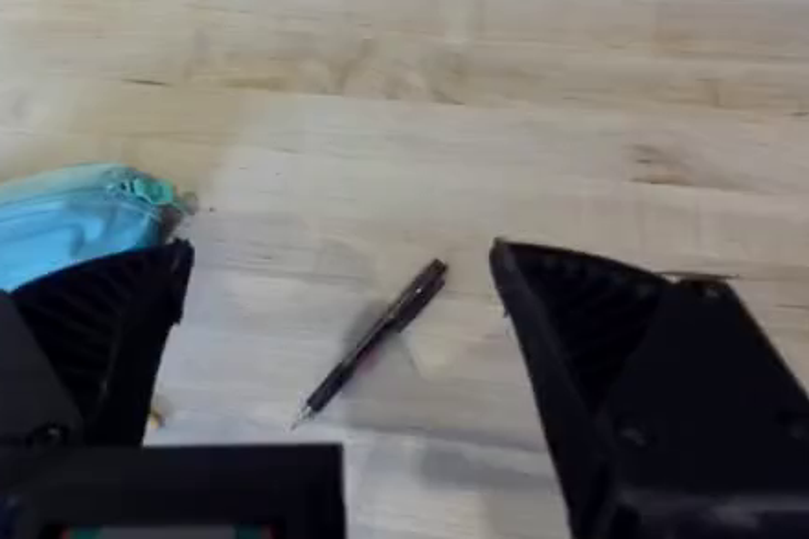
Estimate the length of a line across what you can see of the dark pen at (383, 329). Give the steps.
Physical size ≈ 14.8 cm
Endpoints: (293, 427), (445, 264)
Apparent size = √((445 − 293)² + (427 − 264)²) = 223 px
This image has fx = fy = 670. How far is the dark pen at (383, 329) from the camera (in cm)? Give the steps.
Distance from the camera = focal length × physical size / apparent size = 670 × 14.8 / 223 = 44.5 cm
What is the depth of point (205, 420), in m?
0.454
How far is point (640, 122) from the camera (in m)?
0.460
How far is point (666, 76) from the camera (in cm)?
46.5
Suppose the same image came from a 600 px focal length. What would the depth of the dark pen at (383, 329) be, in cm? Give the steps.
Distance from the camera = focal length × physical size / apparent size = 600 × 14.8 / 223 = 39.8 cm
